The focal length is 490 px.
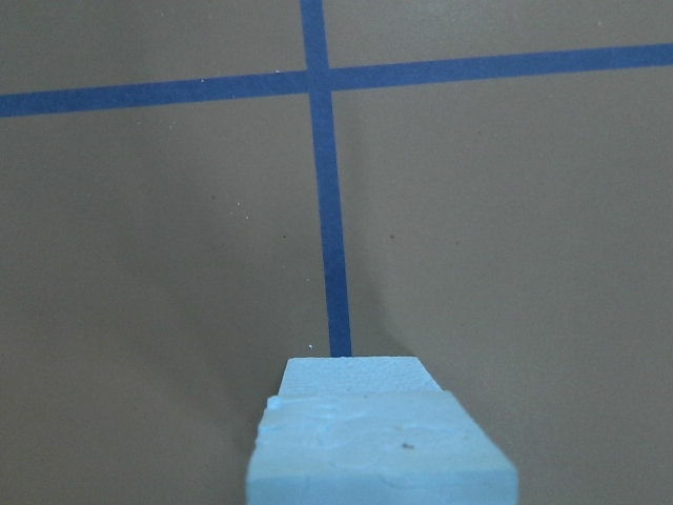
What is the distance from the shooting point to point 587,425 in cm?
23.0

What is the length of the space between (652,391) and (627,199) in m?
0.092

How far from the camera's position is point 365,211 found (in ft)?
0.732

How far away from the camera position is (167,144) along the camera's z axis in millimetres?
219

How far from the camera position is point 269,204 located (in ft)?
0.726

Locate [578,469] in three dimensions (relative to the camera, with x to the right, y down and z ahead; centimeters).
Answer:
(11.5, 10.2, 23.1)

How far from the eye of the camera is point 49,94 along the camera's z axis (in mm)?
216

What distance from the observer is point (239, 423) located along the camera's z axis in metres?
0.224

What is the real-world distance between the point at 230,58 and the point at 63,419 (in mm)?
180

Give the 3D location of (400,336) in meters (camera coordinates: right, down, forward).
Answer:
(0.029, 0.038, 0.226)

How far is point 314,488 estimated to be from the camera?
104 mm

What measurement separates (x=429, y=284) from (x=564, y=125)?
0.096 meters

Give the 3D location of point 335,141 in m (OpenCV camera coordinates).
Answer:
(0.000, -0.051, 0.221)

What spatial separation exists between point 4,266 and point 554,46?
0.268m

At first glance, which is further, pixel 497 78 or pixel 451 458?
pixel 497 78

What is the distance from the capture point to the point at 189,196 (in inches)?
8.65

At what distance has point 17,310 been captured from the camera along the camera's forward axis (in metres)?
0.219

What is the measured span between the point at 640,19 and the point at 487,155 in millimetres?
95

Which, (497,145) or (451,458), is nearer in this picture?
(451,458)

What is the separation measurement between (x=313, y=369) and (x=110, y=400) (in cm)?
9.6

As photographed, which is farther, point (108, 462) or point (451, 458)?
point (108, 462)
